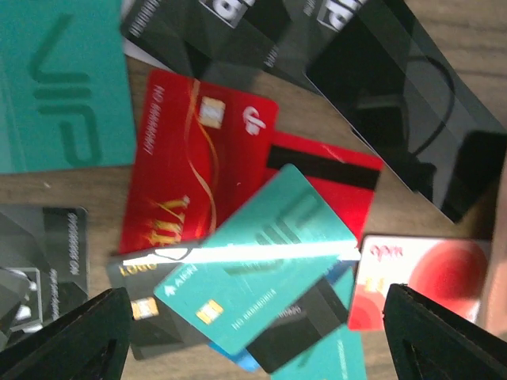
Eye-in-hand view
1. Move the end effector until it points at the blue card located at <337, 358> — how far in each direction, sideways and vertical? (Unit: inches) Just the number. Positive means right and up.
1.7, -3.3
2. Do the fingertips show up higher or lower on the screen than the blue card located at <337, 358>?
higher
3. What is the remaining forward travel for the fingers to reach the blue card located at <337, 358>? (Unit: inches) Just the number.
1.8
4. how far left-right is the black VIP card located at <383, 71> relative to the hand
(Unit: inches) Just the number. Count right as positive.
2.2
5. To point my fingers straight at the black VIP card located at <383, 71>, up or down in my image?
up
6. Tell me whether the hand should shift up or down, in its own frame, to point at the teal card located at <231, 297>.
down
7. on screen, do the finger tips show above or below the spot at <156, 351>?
above
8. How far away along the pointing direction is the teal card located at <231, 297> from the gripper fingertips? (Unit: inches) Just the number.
1.6
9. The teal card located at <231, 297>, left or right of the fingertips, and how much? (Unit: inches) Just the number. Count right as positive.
-0.5
